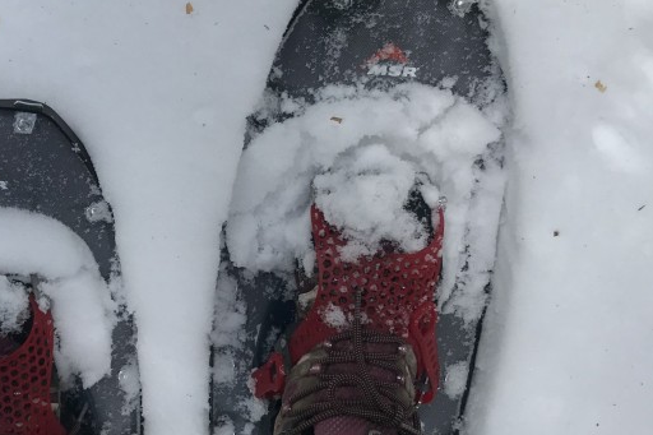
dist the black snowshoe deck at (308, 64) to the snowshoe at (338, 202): 108 mm.
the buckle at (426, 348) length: 69 mm.
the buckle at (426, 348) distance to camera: 789 mm.
